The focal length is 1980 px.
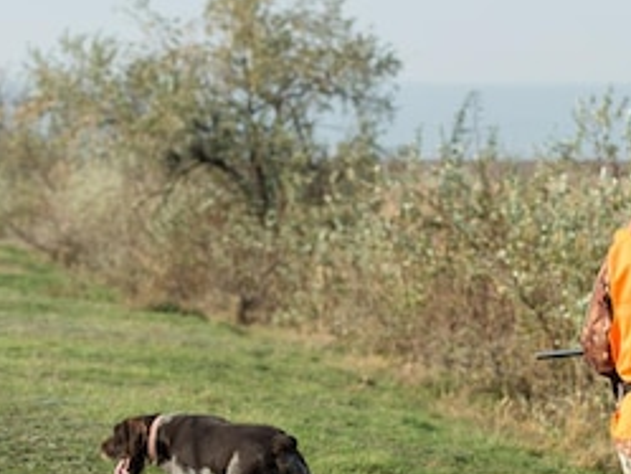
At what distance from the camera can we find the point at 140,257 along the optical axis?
3424 centimetres

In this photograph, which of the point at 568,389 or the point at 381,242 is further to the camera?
the point at 381,242

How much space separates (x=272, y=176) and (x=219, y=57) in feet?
7.83

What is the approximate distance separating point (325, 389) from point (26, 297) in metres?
13.2

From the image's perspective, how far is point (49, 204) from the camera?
45143mm

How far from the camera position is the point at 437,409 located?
20613mm

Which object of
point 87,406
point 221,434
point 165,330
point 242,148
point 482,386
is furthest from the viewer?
point 242,148

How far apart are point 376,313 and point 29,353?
5131mm

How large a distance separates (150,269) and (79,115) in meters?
3.69

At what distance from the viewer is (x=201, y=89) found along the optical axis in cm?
3429

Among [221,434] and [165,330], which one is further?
[165,330]

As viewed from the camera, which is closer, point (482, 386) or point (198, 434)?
point (198, 434)

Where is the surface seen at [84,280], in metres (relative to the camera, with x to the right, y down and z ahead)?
(-4.43, 0.84, 38.61)

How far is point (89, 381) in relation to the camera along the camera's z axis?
66.1 feet

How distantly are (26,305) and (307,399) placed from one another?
12429 mm

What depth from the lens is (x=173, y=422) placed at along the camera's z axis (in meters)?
11.2

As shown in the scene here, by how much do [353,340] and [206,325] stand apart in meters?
3.82

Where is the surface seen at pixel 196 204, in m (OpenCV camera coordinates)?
(-2.00, -0.55, 33.65)

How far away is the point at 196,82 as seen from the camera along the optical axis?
113 feet

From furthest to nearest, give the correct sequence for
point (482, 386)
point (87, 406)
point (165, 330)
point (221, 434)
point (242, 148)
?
1. point (242, 148)
2. point (165, 330)
3. point (482, 386)
4. point (87, 406)
5. point (221, 434)

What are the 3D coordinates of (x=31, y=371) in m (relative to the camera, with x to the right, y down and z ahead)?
(-2.94, 1.40, 20.79)

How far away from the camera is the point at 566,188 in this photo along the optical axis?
64.9 ft

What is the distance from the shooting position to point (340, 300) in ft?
91.5
